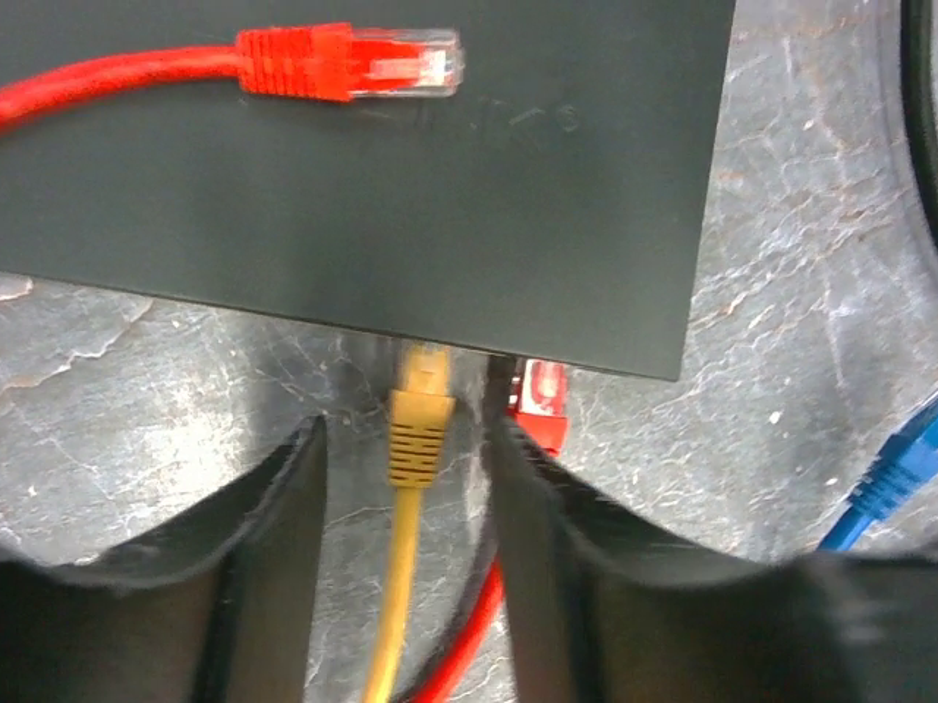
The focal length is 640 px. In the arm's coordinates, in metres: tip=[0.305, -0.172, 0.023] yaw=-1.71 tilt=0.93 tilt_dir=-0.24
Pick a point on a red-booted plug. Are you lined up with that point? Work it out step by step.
Red-booted plug: pixel (324, 62)
Where the gripper would land if it went straight down: (409, 431)
Offset right in the picture ≈ -0.019 m
Offset up in the picture ≈ 0.074 m
Picture right, in the arm's axes = (cos(yaw), sin(yaw)) = (cos(-1.71), sin(-1.71)) = (-0.139, -0.990)
Picture up, in the arm's axes = (-sin(yaw), cos(yaw)) = (0.990, -0.139)
Move = offset right * picture right + offset up * picture up = -0.019 * (-0.139, -0.990) + 0.074 * (0.990, -0.139) = (0.076, 0.009) m
Target = tip + move = (0.305, -0.172) + (0.076, 0.009) = (0.381, -0.163) m
Distance to move = sqrt(0.076^2 + 0.009^2) = 0.077 m
Lined up (within 0.02 m)? 0.077 >= 0.02, so no
